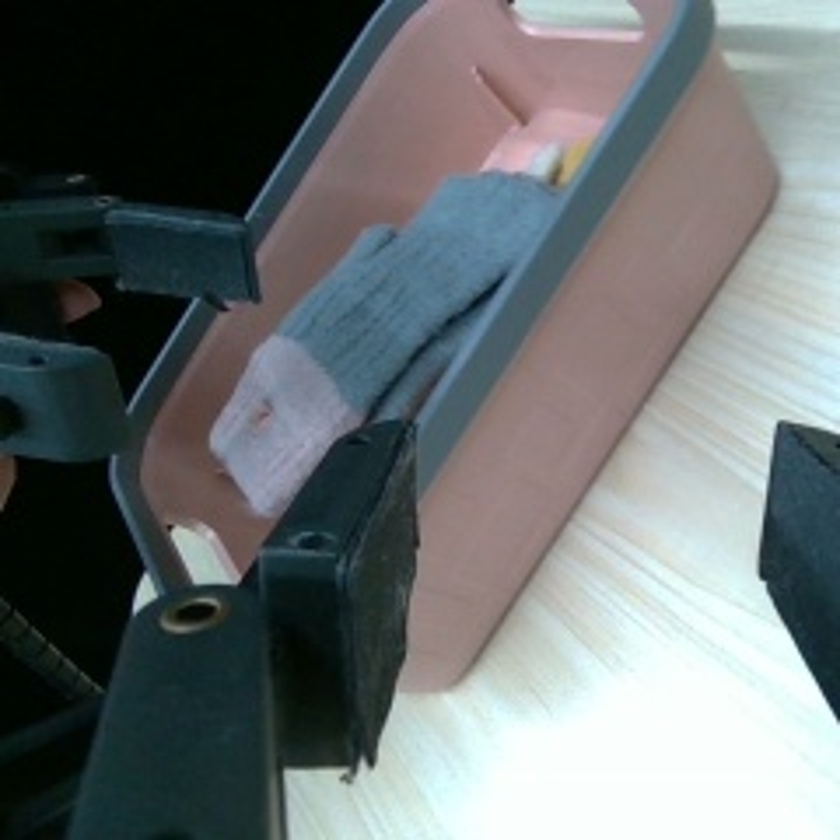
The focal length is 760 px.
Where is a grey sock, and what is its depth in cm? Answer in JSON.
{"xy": [432, 288], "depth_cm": 26.2}
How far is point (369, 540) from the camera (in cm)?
7.5
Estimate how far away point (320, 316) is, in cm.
29.0
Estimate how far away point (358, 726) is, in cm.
7.3
